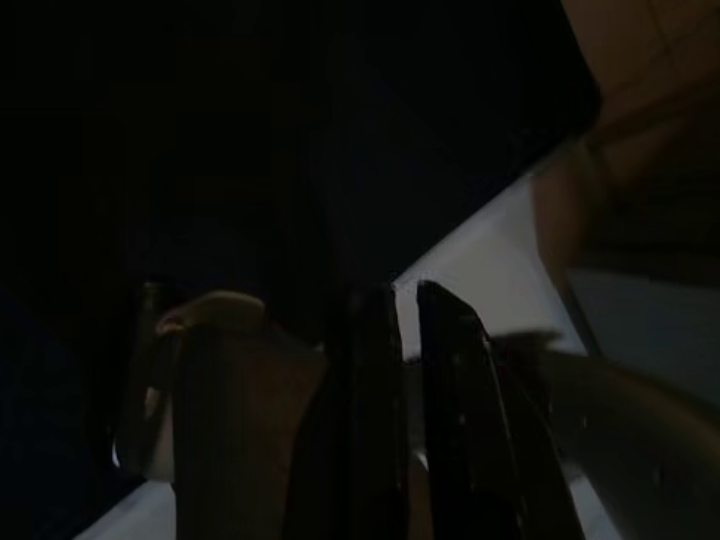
- distance between pixel x=623, y=308 and pixel x=657, y=2 (centimetres): 53
- depth reading for pixel x=497, y=76 (centimetres): 85
- pixel x=564, y=255 range from camera (centimetres): 91
- estimated depth of pixel x=623, y=308 (centimetres): 83
- pixel x=564, y=219 camera range (centimetres): 91
- pixel x=522, y=459 / pixel x=564, y=255 distance (centimetres): 89
- pixel x=522, y=459-pixel x=657, y=2 closer to camera: pixel x=522, y=459
- viewer distance to pixel x=445, y=355 (centimetres): 8
